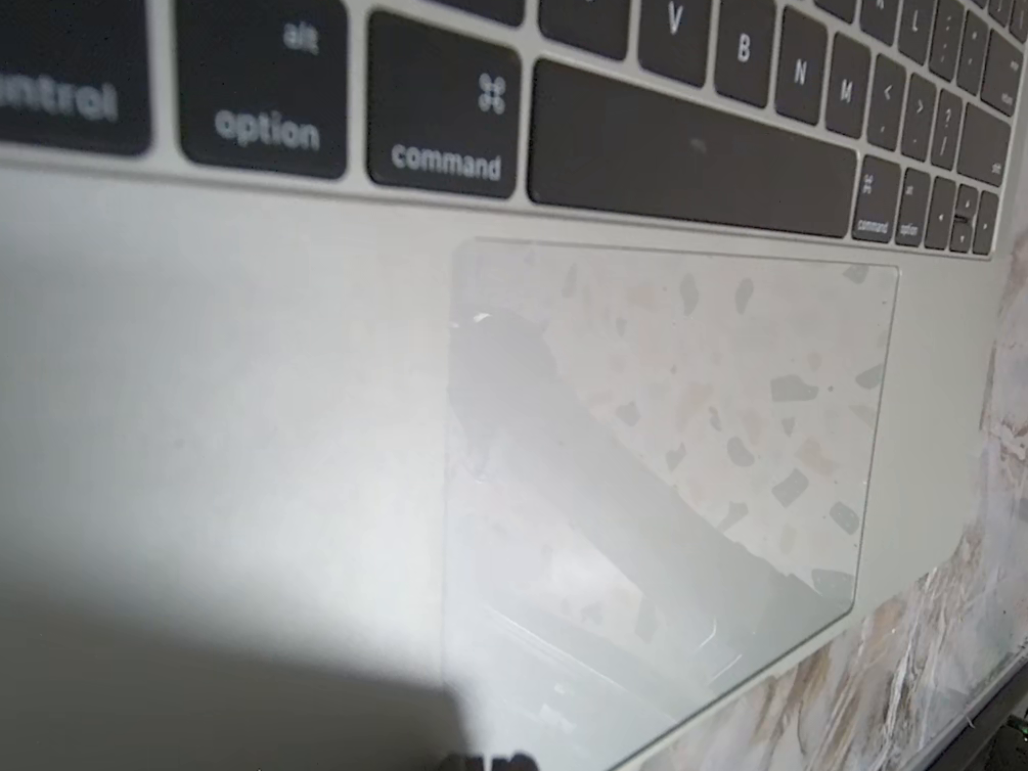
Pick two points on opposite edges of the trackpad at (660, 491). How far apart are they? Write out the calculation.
Physical size: about 8.7 cm
Edges: (645, 745), (676, 253)
Size in the image = sqrt((676 - 645)^2 + (745 - 253)^2) = 493 px
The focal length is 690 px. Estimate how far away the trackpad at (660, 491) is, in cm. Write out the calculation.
Distance from the camera = focal length * physical size / size in the image = 690 * 8.7 / 493 = 12.2 cm
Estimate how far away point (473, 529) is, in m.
0.094
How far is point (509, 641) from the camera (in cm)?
10.3
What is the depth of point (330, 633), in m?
0.082
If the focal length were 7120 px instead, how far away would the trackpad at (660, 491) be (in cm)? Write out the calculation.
Distance from the camera = focal length * physical size / size in the image = 7120 * 8.7 / 493 = 125.6 cm
